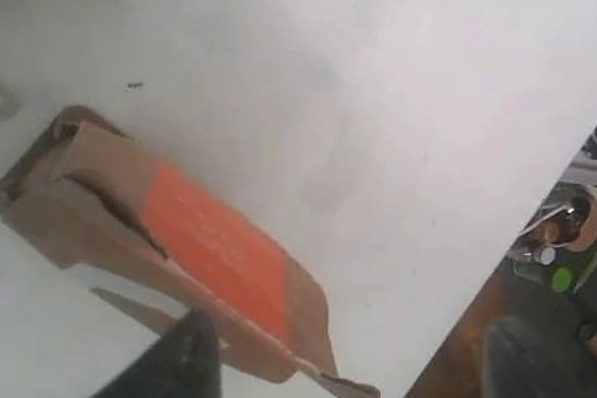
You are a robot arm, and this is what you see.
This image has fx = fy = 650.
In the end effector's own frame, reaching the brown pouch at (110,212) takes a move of 66 mm to the left, 2 mm up and 69 mm forward.
